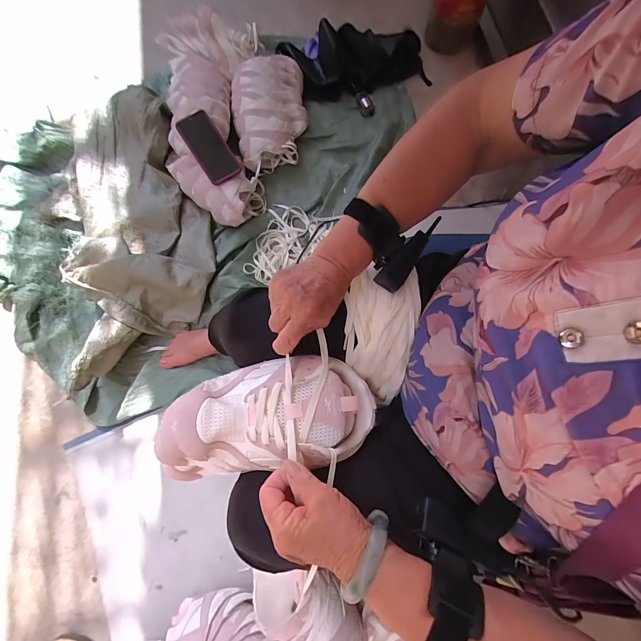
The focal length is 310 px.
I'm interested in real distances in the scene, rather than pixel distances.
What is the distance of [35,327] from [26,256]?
0.199 m

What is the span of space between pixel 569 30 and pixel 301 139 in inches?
31.40

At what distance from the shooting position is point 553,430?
192mm

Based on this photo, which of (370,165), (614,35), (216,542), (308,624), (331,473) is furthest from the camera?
(370,165)

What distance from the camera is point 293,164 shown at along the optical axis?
88.4cm

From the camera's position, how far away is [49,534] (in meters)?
0.668

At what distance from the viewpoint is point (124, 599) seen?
0.633m

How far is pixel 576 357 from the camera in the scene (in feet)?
0.613

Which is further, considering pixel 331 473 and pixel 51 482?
pixel 51 482

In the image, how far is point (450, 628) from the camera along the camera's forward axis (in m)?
0.207

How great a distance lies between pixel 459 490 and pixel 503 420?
0.126m

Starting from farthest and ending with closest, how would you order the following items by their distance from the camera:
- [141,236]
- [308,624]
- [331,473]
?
[141,236] > [308,624] > [331,473]

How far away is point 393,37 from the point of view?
3.217 ft

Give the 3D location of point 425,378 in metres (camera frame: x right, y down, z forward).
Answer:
(0.110, 0.061, 0.326)

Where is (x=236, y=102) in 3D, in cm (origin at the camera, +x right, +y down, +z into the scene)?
(-22.6, -58.5, 83.5)

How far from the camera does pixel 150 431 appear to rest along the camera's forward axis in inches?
28.10

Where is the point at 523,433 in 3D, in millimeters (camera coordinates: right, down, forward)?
(135, 76, 207)

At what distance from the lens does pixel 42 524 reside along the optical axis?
672mm

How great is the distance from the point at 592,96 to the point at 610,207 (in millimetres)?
76

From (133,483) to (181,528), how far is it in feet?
0.472

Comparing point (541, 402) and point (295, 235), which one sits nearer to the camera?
point (541, 402)

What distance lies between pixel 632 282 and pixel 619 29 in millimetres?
148

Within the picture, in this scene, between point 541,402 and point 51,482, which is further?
point 51,482
